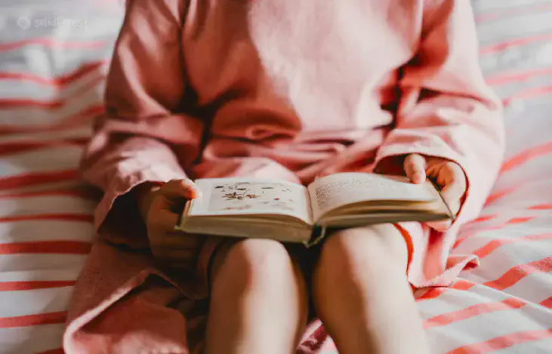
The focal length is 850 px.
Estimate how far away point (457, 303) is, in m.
0.846
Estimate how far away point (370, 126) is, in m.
0.985
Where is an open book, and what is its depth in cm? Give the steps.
Pixel: (308, 207)
Endpoints: (183, 211), (442, 200)
Apparent size = sqrt((442 - 183)^2 + (211 - 200)^2) = 259 px
Real size ≈ 23.5 cm
Distance from the camera = focal length * real size / apparent size = 850 * 23.5 / 259 = 77.1 cm
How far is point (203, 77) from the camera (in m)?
0.977
